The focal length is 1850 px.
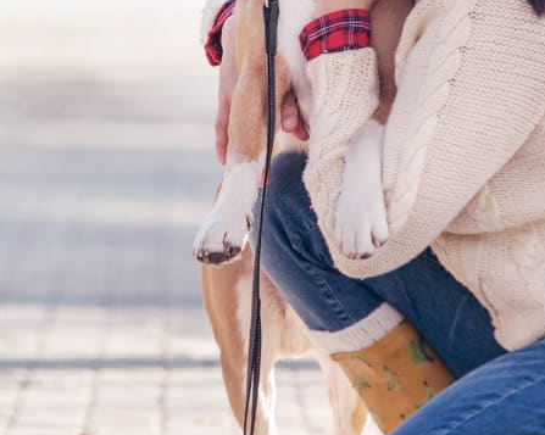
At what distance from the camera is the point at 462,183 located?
3.49m

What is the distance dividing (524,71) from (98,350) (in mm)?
3405

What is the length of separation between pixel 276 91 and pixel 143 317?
10.7ft

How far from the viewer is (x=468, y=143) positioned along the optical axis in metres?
3.48

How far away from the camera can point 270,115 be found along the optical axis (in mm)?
3942

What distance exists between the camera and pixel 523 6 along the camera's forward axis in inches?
136

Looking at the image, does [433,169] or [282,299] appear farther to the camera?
[282,299]

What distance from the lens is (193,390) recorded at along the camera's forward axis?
6.00 meters

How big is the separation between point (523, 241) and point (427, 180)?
25 centimetres

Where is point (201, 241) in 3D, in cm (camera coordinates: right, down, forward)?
(-15, 5, 396)

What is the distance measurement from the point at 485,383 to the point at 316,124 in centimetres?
62

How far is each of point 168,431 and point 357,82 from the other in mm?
2016

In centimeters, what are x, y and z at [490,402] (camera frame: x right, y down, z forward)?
(41, 35, 346)

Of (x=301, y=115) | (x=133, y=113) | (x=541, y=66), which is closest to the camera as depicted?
(x=541, y=66)

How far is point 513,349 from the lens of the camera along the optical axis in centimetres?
368

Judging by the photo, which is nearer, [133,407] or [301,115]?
[301,115]

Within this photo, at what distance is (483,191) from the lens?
361cm

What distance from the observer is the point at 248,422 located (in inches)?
155

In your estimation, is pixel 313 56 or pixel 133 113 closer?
pixel 313 56

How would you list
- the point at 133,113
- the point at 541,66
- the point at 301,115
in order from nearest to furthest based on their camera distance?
the point at 541,66 < the point at 301,115 < the point at 133,113

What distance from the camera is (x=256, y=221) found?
3999 mm

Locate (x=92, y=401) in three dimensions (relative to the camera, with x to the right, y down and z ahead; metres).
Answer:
(-0.56, 0.57, 5.80)

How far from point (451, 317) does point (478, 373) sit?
11.1 inches
